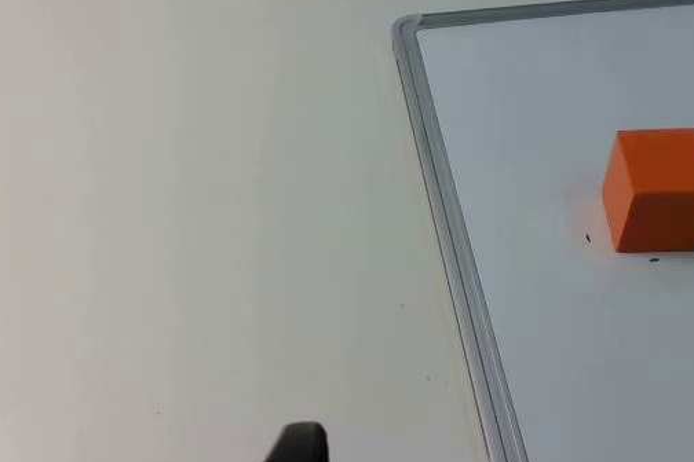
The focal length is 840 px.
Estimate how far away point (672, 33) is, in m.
0.617
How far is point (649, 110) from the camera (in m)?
0.561
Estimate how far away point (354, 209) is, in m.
0.514
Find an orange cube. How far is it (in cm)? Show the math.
Position in the image: (663, 191)
Edge pixels: (662, 130), (665, 251)
Apparent size = √((665 − 662)² + (251 − 130)²) = 121 px
True size ≈ 6.7 cm
Depth = focal length × true size / apparent size = 840 × 6.7 / 121 = 46.5 cm
